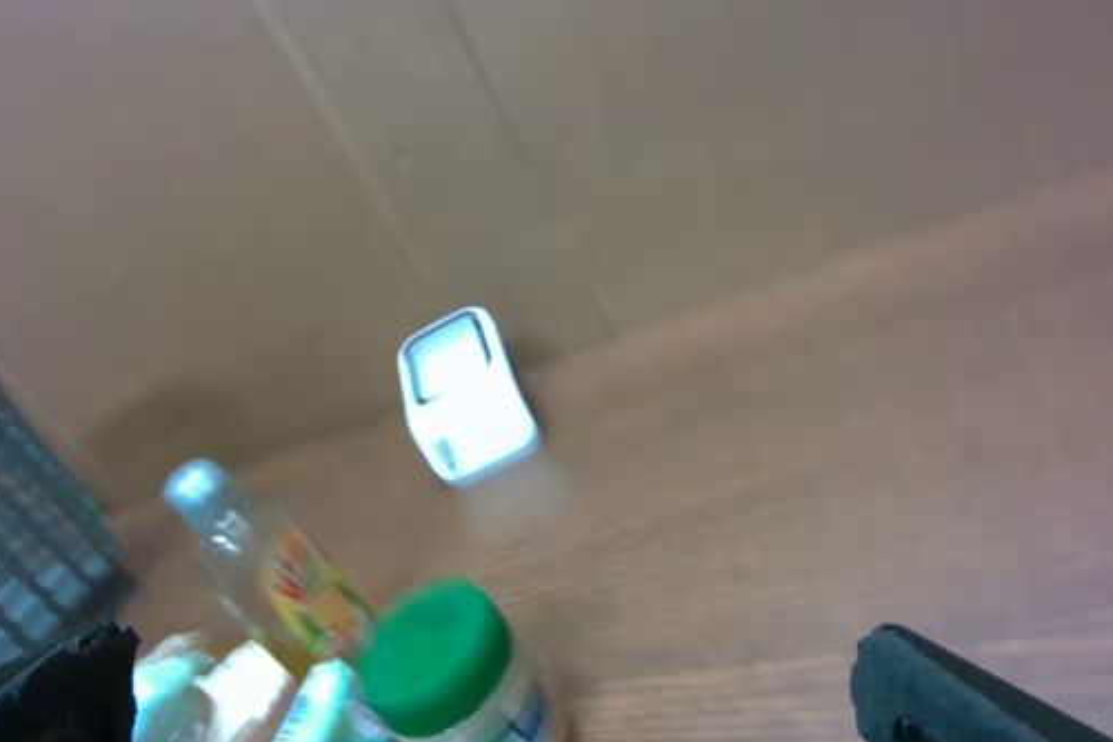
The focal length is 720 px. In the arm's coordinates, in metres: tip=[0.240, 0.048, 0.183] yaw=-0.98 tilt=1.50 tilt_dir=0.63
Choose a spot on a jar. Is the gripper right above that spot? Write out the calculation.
Jar: pixel (458, 692)
Going straight down, the gripper lands: below the image
Error right in the image ≈ -0.093 m
Error up in the image ≈ 0.121 m
Image right, in the arm's axes = (cos(yaw), sin(yaw)) = (cos(-0.98), sin(-0.98)) = (0.557, -0.830)
Image up, in the arm's axes = (-sin(yaw), cos(yaw)) = (0.830, 0.557)
Move = error right · image right + error up · image up = -0.093 · (0.557, -0.830) + 0.121 · (0.830, 0.557) = (0.049, 0.145) m
New position = tip + move = (0.240, 0.048) + (0.049, 0.145) = (0.289, 0.193) m
Length of the move = √(0.049² + 0.145²) = 0.153 m
Lined up (within 0.02 m)? 0.153 ≥ 0.02, so no
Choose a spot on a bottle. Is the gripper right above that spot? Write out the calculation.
Bottle: pixel (294, 600)
Going straight down, the gripper lands: below the image
Error right in the image ≈ -0.202 m
Error up in the image ≈ 0.218 m
Image right, in the arm's axes = (cos(yaw), sin(yaw)) = (cos(-0.98), sin(-0.98)) = (0.557, -0.830)
Image up, in the arm's axes = (-sin(yaw), cos(yaw)) = (0.830, 0.557)
Move = error right · image right + error up · image up = -0.202 · (0.557, -0.830) + 0.218 · (0.830, 0.557) = (0.068, 0.289) m
New position = tip + move = (0.240, 0.048) + (0.068, 0.289) = (0.308, 0.337) m
Length of the move = √(0.068² + 0.289²) = 0.297 m
Lined up (within 0.02 m)? 0.297 ≥ 0.02, so no
